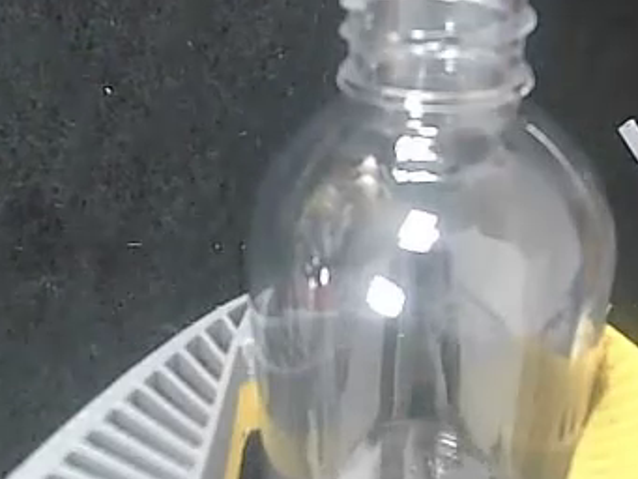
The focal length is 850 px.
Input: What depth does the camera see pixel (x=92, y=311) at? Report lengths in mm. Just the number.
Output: 181
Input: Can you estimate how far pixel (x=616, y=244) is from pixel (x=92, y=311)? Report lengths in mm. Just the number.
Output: 109
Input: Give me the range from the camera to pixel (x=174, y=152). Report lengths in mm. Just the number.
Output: 172
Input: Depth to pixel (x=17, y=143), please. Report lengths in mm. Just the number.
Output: 174
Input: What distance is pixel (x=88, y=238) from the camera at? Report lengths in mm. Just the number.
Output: 178
